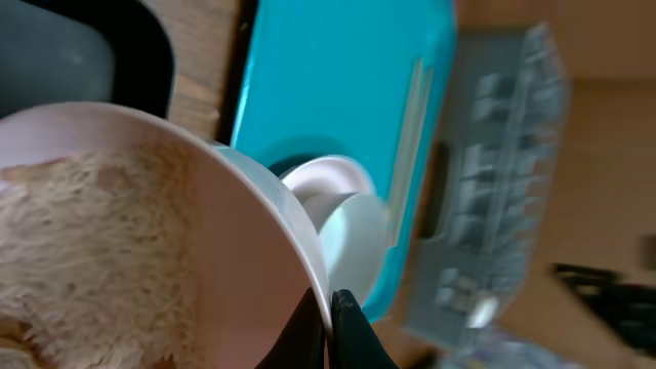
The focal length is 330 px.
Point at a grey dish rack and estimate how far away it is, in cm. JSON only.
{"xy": [506, 100], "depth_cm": 45.0}
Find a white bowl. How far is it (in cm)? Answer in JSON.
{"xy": [350, 267], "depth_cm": 32.0}
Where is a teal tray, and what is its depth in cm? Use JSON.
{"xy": [335, 51], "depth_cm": 28.9}
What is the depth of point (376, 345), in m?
0.062
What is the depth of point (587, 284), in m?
0.367
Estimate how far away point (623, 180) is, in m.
0.870
